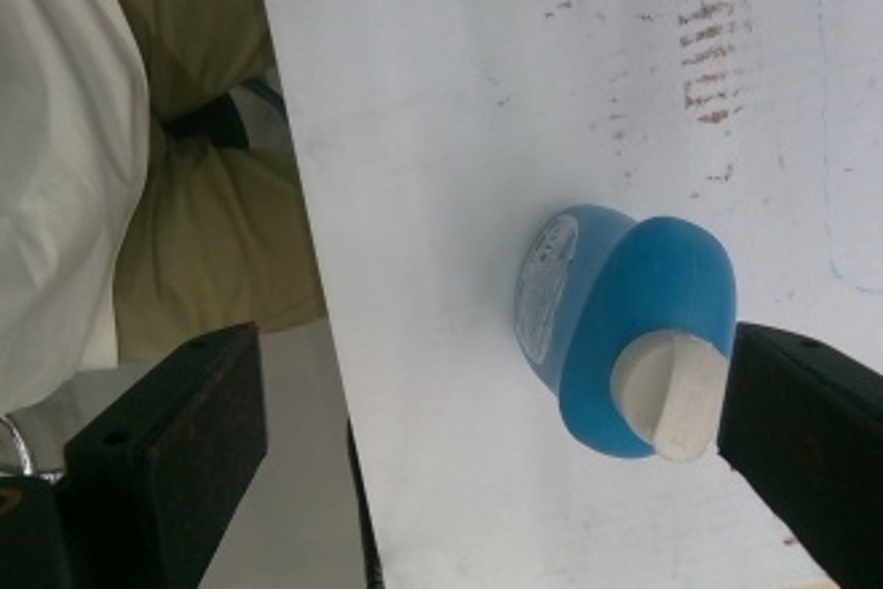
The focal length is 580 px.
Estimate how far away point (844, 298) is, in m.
0.349
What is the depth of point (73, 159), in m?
0.361
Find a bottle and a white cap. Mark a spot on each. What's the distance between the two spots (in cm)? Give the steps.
Bottle: at (624, 282), depth: about 18.7 cm
White cap: at (670, 370), depth: about 16.0 cm
Difference in the image plane: about 2.6 cm
Depth difference = 18.7 - 16.0 = 2.7 cm
Total distance = sqrt(difference in the image plane^2 + depth difference^2) = sqrt(2.6^2 + 2.7^2) = 3.7 cm
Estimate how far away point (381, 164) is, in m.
0.338
